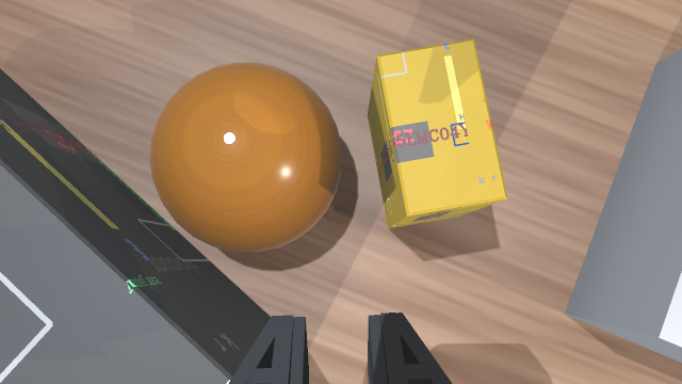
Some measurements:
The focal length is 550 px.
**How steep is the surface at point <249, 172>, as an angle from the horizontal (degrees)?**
Roughly 23°.

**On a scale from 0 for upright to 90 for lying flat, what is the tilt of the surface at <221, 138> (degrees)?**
Roughly 82°.

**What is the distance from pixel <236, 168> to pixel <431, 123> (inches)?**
Roughly 2 inches.

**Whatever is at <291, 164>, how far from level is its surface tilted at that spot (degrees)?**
Roughly 37°.

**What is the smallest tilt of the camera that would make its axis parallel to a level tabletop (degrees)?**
Roughly 83°.

